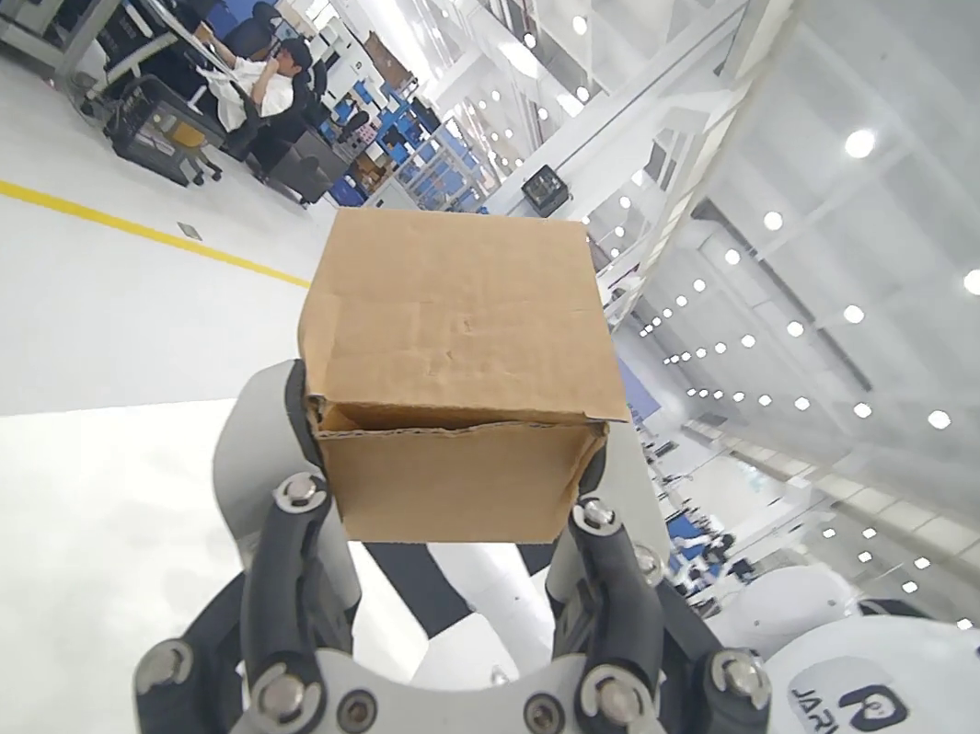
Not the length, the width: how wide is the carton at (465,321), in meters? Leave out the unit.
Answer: 0.074
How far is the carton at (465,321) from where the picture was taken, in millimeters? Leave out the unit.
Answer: 112
